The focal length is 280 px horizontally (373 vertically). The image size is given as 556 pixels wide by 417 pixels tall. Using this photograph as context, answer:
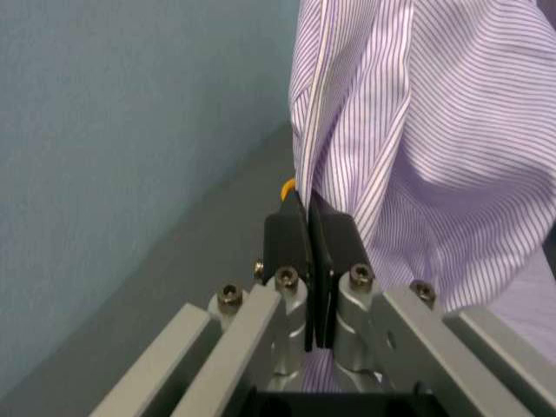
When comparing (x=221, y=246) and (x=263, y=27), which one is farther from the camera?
(x=263, y=27)

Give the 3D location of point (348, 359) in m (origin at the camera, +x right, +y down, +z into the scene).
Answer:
(0.025, 0.039, 0.099)

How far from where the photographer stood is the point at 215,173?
0.552 m

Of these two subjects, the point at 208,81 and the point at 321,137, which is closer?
the point at 321,137

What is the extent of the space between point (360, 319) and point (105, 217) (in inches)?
16.34

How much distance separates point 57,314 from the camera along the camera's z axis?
376 millimetres

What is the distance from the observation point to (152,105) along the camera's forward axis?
0.434 meters

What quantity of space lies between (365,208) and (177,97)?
0.408m

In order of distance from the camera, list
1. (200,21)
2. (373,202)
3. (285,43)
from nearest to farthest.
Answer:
1. (373,202)
2. (200,21)
3. (285,43)

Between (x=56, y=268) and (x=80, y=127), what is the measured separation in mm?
141

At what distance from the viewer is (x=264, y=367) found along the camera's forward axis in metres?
0.075

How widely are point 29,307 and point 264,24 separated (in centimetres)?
53.4

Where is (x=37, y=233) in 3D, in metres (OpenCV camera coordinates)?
(-0.291, 0.022, 0.346)

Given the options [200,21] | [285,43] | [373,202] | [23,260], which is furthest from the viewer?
[285,43]

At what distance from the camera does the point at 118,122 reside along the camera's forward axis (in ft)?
1.313

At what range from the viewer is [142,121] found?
427 millimetres

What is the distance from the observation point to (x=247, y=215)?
0.463m

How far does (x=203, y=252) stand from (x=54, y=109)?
0.227 metres

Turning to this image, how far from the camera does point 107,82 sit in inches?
15.01

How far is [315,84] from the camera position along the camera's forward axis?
12.5 cm

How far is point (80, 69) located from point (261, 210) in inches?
11.10

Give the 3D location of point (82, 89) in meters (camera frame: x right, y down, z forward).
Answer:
(-0.246, -0.115, 0.360)

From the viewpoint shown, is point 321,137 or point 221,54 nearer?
point 321,137
